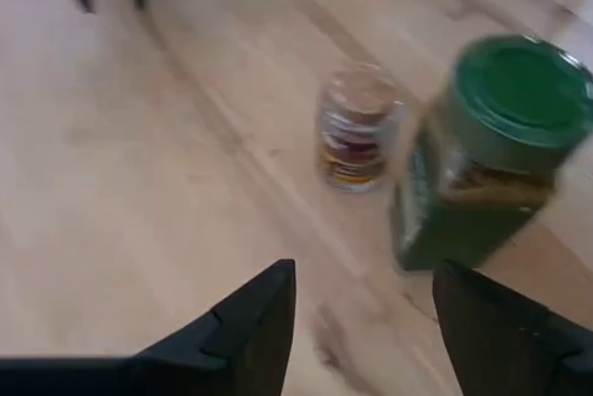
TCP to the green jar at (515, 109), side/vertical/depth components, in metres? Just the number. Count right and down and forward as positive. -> [0.042, -0.043, 0.020]
